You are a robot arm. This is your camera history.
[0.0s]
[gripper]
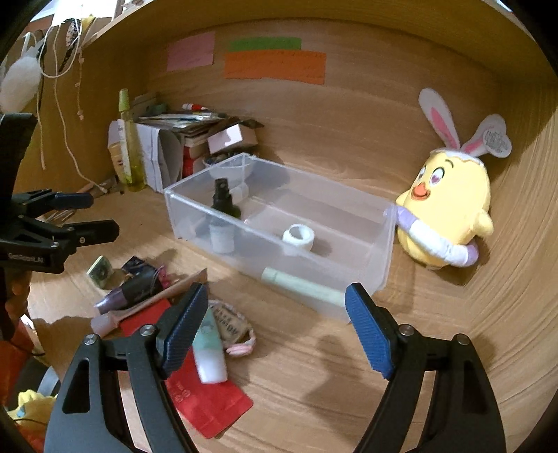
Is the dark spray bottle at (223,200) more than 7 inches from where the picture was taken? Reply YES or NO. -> YES
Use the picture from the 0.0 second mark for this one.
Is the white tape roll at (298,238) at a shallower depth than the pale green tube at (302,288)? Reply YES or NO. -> NO
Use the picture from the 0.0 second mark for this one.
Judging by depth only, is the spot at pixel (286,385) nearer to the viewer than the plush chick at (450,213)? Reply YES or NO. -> YES
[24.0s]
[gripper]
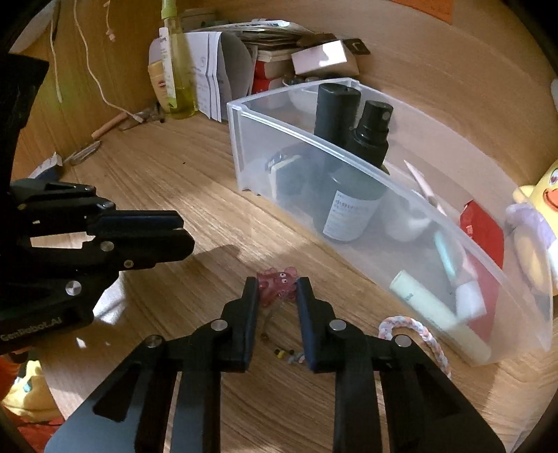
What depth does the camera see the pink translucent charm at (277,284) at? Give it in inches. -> 5.0
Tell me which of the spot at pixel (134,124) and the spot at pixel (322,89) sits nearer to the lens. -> spot at pixel (322,89)
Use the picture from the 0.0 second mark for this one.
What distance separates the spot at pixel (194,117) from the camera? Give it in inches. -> 12.6
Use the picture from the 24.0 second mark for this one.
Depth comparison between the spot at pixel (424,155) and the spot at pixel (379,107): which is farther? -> spot at pixel (424,155)
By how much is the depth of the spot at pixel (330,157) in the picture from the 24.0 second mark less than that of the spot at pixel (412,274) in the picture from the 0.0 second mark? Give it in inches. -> 6.5
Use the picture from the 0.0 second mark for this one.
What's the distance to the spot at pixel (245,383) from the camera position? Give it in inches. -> 5.8
